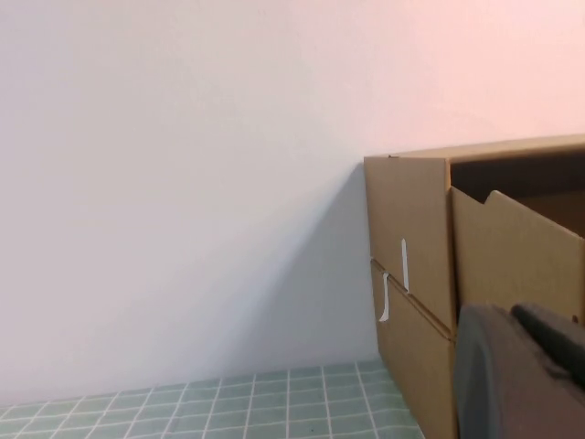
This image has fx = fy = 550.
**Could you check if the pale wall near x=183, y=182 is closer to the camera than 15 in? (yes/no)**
No

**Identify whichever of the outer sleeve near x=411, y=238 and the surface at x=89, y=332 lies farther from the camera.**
Looks like the surface at x=89, y=332.

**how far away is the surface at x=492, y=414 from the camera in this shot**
Around 79 mm.

